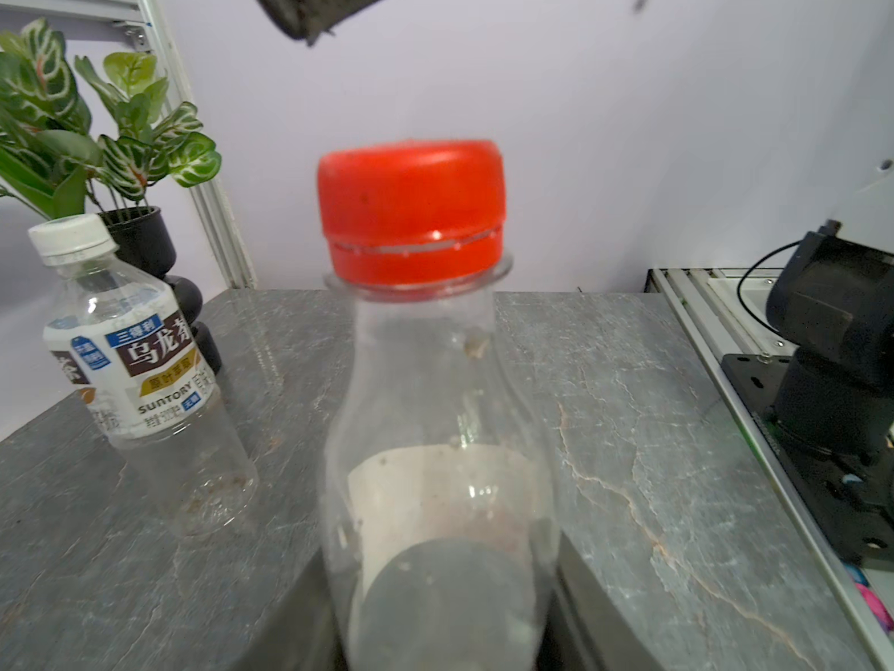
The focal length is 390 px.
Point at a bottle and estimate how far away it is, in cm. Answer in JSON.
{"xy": [118, 334], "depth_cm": 20.2}
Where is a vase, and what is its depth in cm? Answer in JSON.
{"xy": [137, 226], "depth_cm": 35.9}
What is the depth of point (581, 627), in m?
0.065
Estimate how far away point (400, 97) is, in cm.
53.7
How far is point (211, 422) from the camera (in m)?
0.255
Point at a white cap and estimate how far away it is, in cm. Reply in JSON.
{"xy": [72, 238], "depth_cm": 19.3}
